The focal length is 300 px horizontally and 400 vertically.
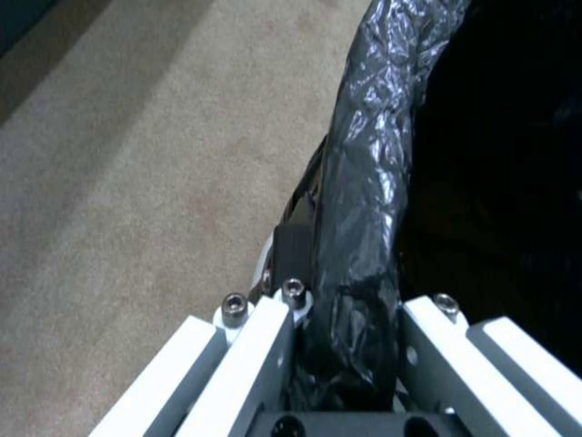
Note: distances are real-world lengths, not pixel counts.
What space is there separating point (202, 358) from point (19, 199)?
0.51 metres

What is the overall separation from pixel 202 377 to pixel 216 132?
503 millimetres

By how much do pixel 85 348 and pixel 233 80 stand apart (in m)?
0.42

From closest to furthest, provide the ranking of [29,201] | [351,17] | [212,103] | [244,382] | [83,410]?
1. [244,382]
2. [83,410]
3. [29,201]
4. [212,103]
5. [351,17]

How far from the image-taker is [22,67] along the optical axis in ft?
1.56

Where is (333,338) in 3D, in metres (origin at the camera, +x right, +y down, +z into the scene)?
(0.011, 0.022, 0.073)

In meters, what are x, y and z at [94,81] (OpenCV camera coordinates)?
(-0.335, -0.174, 0.504)

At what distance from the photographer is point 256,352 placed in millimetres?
68

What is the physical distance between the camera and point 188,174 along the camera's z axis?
0.50m

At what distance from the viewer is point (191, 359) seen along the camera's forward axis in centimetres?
7.0

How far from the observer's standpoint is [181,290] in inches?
17.59

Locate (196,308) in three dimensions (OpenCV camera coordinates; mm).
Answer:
(-140, 103, 445)

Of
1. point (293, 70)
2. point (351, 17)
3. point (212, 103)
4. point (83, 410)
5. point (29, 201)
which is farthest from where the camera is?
point (351, 17)

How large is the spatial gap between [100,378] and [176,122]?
32.0 centimetres

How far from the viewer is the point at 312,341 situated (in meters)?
0.08

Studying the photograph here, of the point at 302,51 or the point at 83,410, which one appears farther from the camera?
the point at 302,51

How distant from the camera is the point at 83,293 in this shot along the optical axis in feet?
1.34

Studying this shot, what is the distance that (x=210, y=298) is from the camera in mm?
454

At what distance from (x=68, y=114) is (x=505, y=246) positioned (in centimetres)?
59.4

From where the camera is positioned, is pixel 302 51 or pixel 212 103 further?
pixel 302 51

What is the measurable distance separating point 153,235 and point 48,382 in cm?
18.5

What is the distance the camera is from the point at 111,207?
453 mm

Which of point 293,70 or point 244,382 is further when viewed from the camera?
point 293,70
